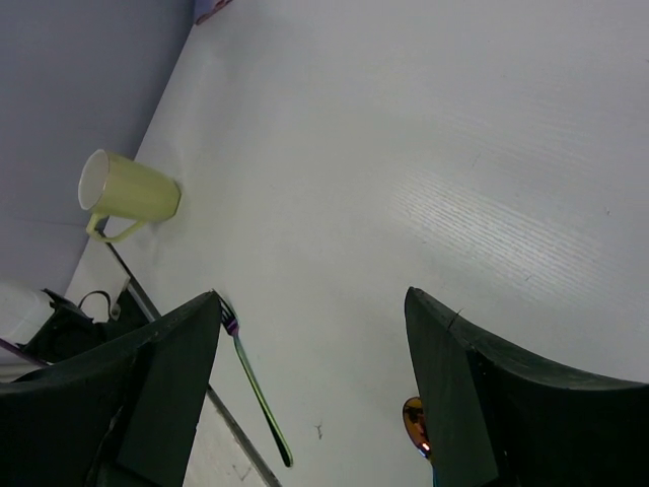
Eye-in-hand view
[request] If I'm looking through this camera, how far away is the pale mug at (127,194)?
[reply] 513 millimeters or so.
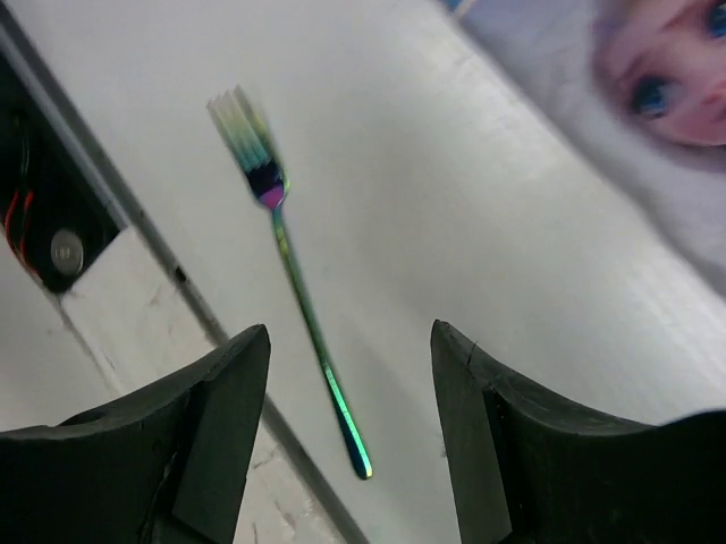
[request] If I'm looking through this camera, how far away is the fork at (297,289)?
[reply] 238 millimeters or so.
